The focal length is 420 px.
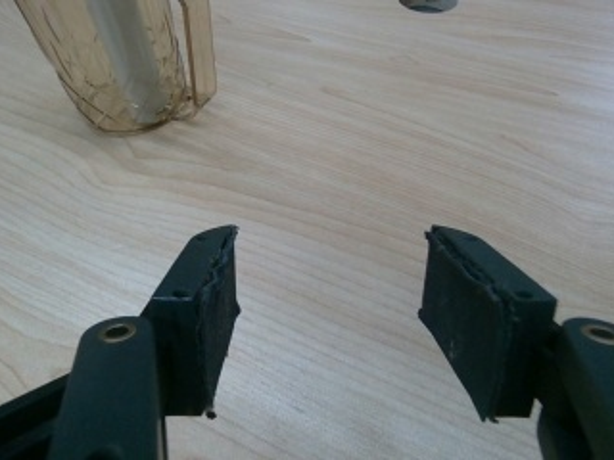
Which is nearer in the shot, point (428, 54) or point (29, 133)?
point (29, 133)

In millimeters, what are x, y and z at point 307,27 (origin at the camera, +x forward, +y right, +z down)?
(330, 1, -161)

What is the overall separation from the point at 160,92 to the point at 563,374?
0.24 m

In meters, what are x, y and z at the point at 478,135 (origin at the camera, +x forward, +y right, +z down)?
(0.251, 0.102, -0.057)

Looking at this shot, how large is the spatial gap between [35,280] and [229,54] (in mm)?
206

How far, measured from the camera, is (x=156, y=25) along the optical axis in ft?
0.72

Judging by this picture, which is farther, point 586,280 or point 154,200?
point 154,200

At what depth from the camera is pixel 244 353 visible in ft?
0.56

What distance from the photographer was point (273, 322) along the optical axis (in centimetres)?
18.0

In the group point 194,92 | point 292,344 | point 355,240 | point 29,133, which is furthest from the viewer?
point 29,133

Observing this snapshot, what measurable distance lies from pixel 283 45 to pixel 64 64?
156 millimetres

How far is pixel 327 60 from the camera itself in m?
0.30

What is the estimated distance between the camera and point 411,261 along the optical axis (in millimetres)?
198

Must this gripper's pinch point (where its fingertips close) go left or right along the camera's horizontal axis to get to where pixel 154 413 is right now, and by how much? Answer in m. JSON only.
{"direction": "left", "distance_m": 0.025}

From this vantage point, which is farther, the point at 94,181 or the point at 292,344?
the point at 94,181

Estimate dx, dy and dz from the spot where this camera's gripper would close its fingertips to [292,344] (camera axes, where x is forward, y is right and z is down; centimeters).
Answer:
(6.2, -1.2, 4.1)

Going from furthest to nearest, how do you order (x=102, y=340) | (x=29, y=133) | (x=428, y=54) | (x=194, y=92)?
(x=428, y=54) → (x=29, y=133) → (x=194, y=92) → (x=102, y=340)

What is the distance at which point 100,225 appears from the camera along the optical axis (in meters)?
0.21

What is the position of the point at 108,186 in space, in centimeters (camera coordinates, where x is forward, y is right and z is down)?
(22.9, -11.1, -2.4)

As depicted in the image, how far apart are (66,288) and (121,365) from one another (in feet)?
0.51

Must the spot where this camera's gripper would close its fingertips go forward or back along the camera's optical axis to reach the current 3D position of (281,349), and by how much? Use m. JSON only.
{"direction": "forward", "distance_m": 0.061}

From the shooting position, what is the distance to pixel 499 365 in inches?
2.99

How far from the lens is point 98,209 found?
0.719 ft

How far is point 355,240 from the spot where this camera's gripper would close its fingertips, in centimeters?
9.5

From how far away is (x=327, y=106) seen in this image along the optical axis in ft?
0.88

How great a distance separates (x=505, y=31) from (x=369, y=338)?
0.908 ft

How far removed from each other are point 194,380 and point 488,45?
32.8 cm
